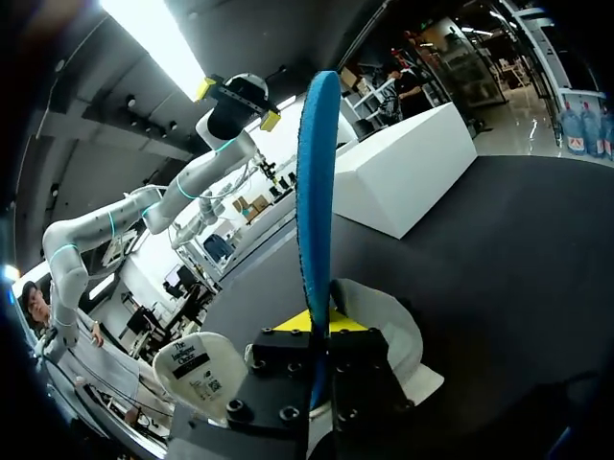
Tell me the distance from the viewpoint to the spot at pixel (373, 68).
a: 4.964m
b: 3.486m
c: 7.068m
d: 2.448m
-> d
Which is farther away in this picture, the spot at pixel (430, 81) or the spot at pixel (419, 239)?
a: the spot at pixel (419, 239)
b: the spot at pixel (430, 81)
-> b
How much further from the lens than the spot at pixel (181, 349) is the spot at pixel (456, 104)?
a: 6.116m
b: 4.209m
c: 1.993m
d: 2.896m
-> c
